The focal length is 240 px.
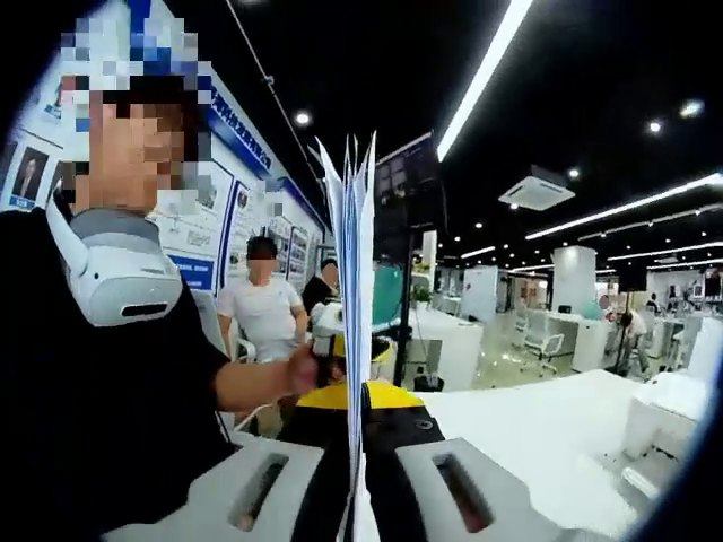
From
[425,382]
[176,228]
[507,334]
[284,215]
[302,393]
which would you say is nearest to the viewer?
[302,393]

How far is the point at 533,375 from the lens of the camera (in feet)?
7.605

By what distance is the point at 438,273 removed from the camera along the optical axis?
5.051m

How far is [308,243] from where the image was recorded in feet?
15.326

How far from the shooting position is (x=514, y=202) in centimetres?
295.6

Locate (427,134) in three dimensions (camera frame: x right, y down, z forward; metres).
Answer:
(0.237, -0.492, 0.711)

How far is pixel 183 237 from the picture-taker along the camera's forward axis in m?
1.268

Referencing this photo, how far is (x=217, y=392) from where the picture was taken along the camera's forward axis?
1.113 feet

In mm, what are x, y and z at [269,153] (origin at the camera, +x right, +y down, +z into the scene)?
(-1078, -1442, 2410)

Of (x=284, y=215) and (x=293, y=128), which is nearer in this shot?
(x=293, y=128)

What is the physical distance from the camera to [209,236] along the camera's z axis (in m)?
1.577

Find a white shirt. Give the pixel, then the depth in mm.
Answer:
[262, 311], 1297 mm

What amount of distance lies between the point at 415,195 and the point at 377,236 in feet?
0.876

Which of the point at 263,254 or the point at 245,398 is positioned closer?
the point at 245,398

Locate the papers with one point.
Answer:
[354,281]

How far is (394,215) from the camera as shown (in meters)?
0.901

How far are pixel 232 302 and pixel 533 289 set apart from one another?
19.495ft

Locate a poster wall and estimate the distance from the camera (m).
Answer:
(226, 171), 1.664 m

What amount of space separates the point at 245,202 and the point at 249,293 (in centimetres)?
125.5

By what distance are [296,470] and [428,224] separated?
78.5 cm
